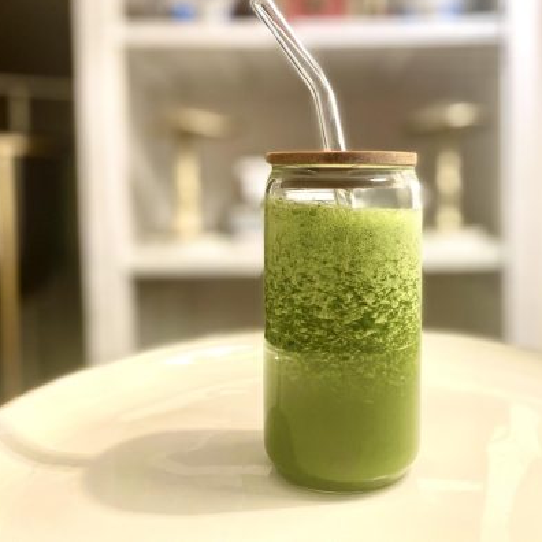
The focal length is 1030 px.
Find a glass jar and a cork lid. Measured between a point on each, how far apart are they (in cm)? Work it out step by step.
Glass jar: pixel (341, 318), depth ≈ 44.0 cm
Cork lid: pixel (342, 158), depth ≈ 42.9 cm
Difference across the image ≈ 6.7 cm
Depth difference = 44.0 − 42.9 = 1.1 cm
Straight-line distance = √(difference across the image² + depth difference²) = √(6.7² + 1.1²) = 6.8 cm
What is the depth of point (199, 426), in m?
0.495
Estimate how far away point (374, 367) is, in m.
0.444
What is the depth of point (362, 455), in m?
0.443
